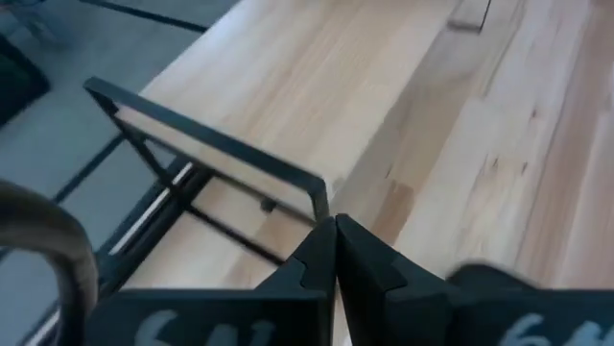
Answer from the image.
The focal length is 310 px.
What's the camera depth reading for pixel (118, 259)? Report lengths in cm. 33.0 cm
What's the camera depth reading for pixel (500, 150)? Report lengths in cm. 33.9 cm
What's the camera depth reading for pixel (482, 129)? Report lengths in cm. 35.7 cm
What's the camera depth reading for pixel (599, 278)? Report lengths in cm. 25.9 cm
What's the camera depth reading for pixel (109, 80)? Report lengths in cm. 204.0 cm
